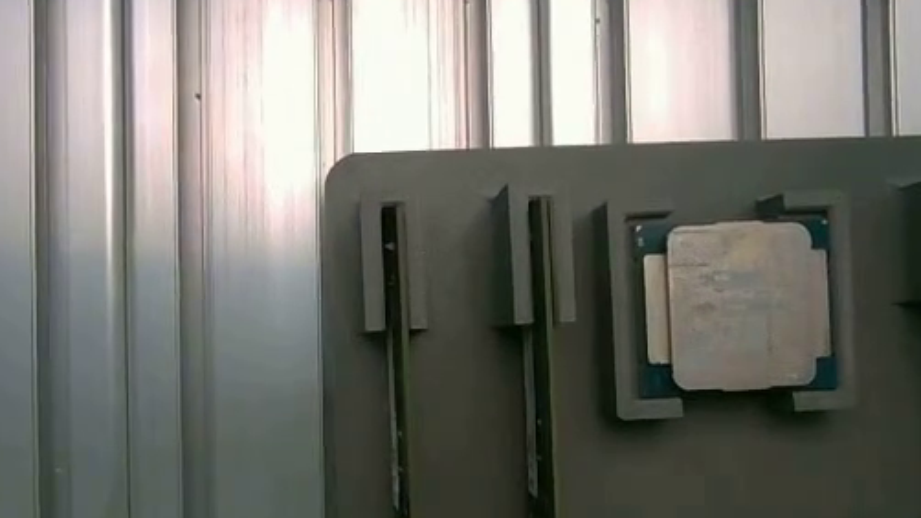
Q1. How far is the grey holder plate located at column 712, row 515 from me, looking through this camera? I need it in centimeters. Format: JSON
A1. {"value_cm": 20}

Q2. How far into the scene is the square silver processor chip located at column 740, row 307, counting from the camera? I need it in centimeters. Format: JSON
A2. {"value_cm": 19}

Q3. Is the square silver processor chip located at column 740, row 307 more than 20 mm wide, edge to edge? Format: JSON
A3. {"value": true}

